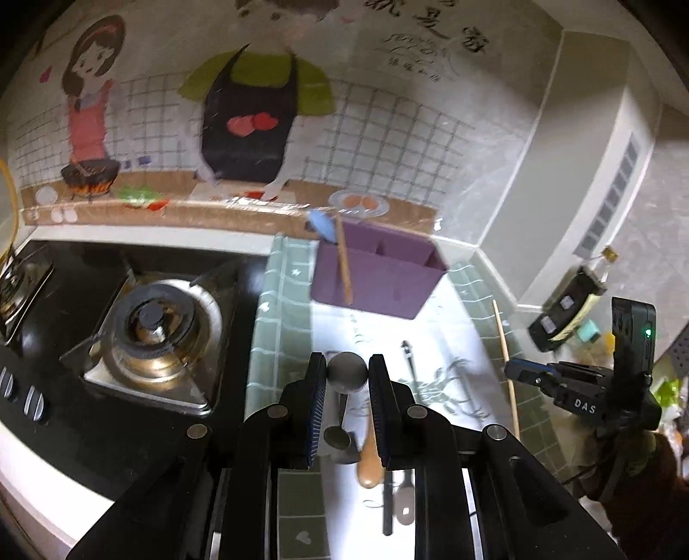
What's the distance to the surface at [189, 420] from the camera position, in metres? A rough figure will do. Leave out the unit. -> 0.22
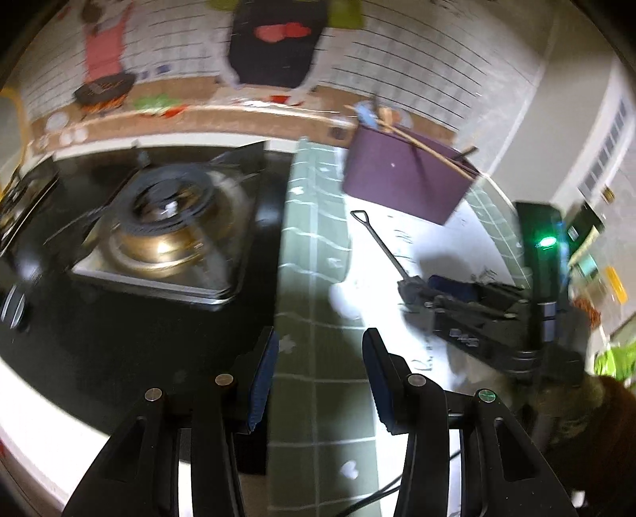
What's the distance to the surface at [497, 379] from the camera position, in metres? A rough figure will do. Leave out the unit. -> 0.20
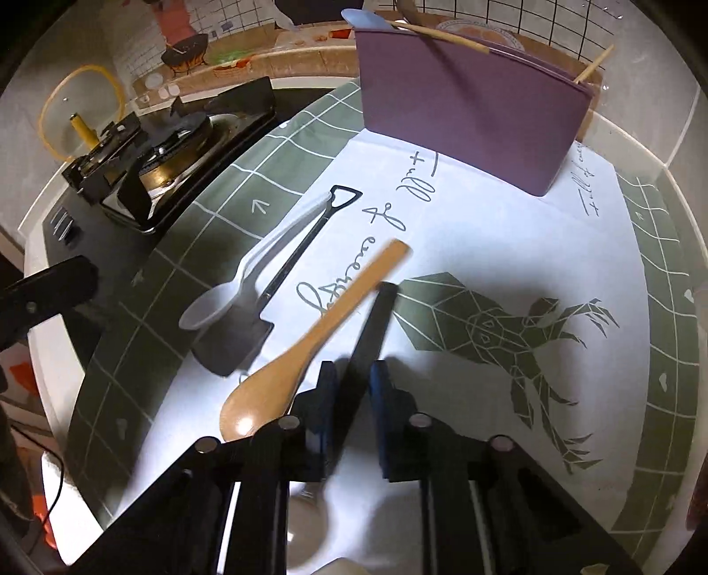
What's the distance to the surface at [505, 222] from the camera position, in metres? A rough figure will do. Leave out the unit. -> 0.16
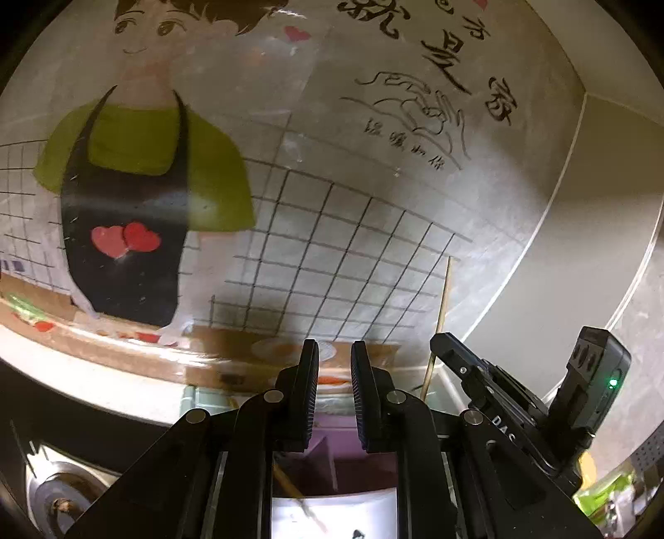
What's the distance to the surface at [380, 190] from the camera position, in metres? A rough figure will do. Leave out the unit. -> 0.23
